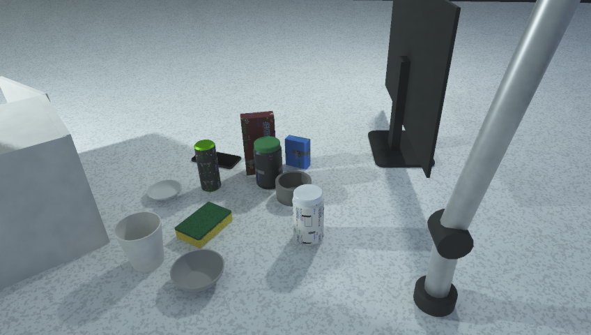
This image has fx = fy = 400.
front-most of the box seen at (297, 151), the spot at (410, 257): the spot at (410, 257)
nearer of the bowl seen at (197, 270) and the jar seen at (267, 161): the bowl
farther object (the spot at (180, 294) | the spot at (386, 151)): the spot at (386, 151)
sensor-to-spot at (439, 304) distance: 0.696m
